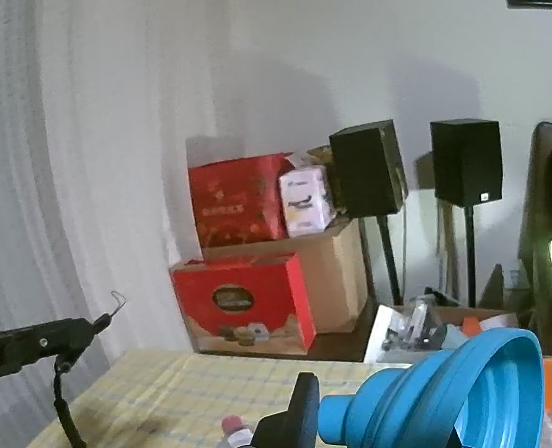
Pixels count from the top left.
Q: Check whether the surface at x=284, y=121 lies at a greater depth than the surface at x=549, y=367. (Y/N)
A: Y.
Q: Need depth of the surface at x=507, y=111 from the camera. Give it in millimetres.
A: The camera depth at the surface at x=507, y=111 is 951 millimeters.
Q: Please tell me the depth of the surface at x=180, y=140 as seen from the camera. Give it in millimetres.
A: The distance from the camera to the surface at x=180, y=140 is 954 millimeters.
